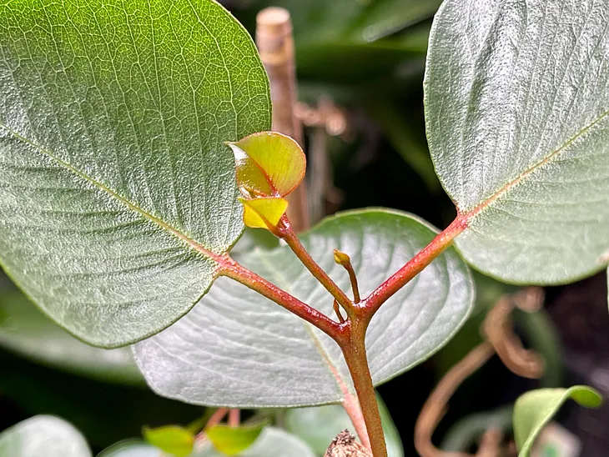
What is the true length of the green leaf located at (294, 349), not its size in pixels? 3.6in
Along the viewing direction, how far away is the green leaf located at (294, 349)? 9.5in
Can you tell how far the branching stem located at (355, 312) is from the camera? 7.1in
